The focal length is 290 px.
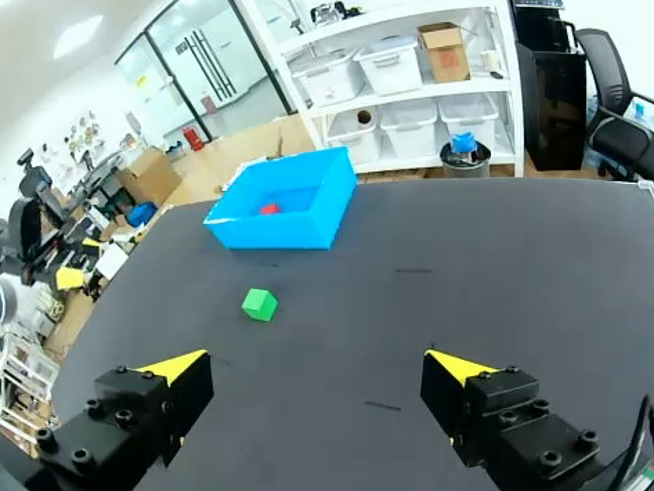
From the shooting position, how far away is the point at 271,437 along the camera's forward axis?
252 millimetres

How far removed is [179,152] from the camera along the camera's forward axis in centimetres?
352.8

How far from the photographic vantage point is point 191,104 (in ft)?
11.934

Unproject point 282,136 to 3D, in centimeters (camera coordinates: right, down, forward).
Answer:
(-39.5, -97.7, 246.9)

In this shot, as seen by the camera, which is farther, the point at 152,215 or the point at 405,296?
the point at 152,215

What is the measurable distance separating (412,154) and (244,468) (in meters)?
1.559

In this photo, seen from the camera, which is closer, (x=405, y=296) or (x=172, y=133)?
(x=405, y=296)

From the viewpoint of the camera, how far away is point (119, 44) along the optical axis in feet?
9.861

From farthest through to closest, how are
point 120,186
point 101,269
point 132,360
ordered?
point 120,186 → point 101,269 → point 132,360

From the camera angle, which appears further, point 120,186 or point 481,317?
point 120,186

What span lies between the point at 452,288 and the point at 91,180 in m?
4.210

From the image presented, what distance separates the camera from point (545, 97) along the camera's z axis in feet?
3.382

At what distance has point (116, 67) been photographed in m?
3.297

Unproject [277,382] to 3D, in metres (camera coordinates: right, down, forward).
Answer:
(-0.056, 0.153, 0.299)

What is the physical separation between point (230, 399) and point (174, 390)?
27.3cm

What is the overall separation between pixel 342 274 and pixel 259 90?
3708mm

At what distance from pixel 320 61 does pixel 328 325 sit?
145.7 centimetres

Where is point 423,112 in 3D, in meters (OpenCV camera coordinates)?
(0.515, -0.715, 1.394)

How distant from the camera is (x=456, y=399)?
75 mm

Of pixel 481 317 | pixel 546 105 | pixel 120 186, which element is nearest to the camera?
pixel 481 317

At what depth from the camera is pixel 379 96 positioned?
126.0cm

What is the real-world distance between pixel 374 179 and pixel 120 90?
4.747 m

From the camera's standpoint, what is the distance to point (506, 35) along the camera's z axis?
803 millimetres
